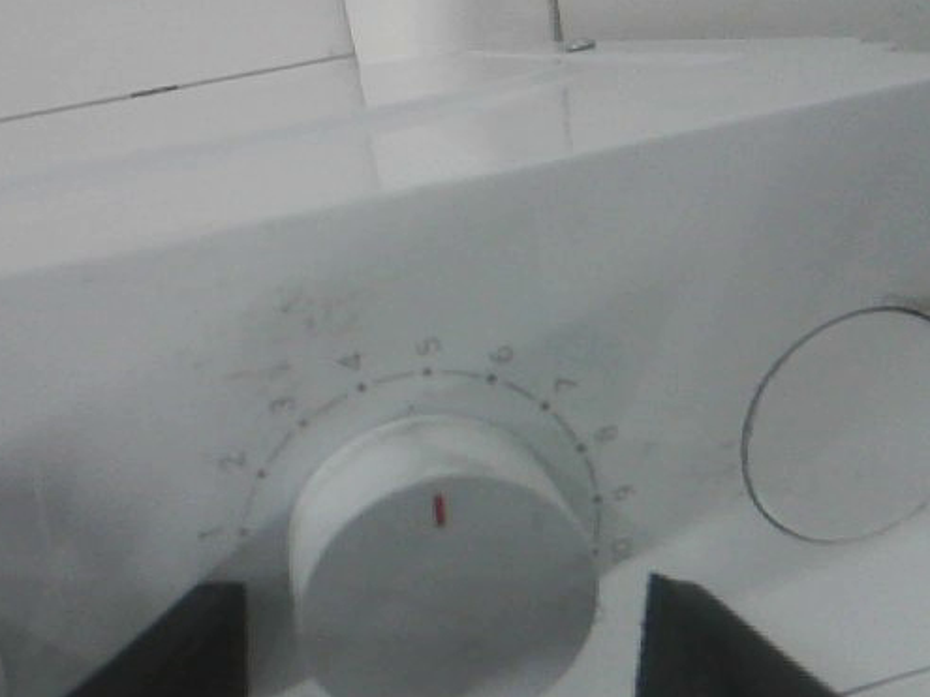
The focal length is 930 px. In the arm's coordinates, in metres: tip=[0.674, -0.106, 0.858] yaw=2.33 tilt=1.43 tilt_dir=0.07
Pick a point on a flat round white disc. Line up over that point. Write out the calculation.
Flat round white disc: at (861, 427)
Going straight down, the gripper lands at: (497, 638)
Gap right in the image ≈ -0.018 m (as if seen from straight overhead; perspective puts the point's pixel right of the landing spot)
Gap up in the image ≈ -0.001 m
Image right, in the arm's axes = (cos(yaw), sin(yaw)) = (cos(2.33), sin(2.33)) = (-0.688, 0.725)
Image up, in the arm's axes = (-sin(yaw), cos(yaw)) = (-0.725, -0.688)
Move = gap right × image right + gap up × image up = -0.018 × (-0.688, 0.725) + (-0.001) × (-0.725, -0.688) = (0.013, -0.012) m
Target = tip + move = (0.674, -0.106) + (0.013, -0.012) = (0.687, -0.118) m
Length of the move = √(0.013² + (-0.012)²) = 0.018 m
Lined up before the move (within 0.02 m)? 0.018 < 0.02, so yes
